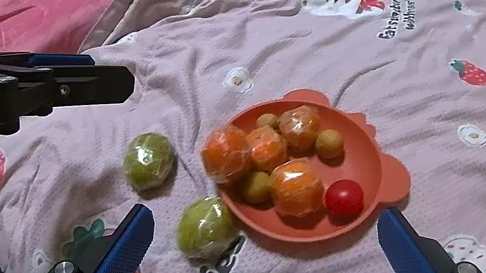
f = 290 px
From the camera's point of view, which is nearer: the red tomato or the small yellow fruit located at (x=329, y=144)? Looks like the red tomato.
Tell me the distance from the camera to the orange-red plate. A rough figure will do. I'd say 21 centimeters.
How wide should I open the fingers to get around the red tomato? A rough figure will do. It's about 3 centimeters across.
